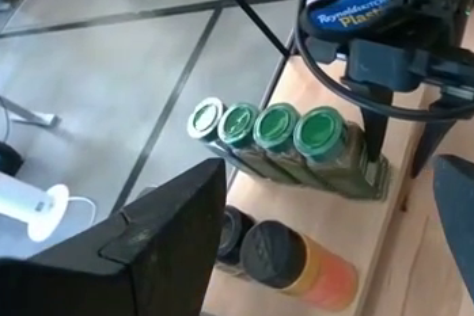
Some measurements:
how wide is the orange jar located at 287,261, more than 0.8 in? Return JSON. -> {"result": true}
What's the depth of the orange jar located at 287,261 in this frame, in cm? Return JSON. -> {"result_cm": 30.2}
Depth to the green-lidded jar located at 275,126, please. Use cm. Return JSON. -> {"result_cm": 37.7}
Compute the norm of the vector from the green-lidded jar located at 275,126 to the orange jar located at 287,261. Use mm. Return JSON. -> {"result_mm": 116}
